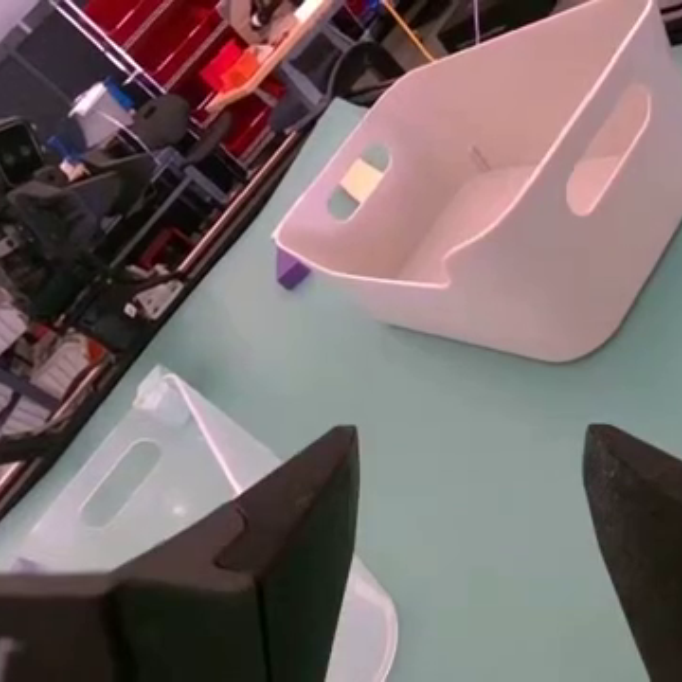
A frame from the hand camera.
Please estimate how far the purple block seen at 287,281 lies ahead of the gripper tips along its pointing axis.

39.7 centimetres from the fingertips.

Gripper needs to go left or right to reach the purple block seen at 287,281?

Going by the photo, left.

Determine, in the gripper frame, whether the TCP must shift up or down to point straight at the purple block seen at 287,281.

You'd move down.

